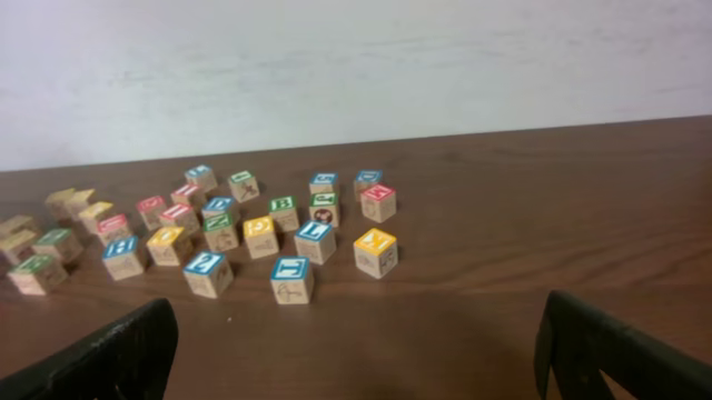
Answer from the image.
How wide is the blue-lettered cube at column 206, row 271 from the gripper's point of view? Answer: 0.045 m.
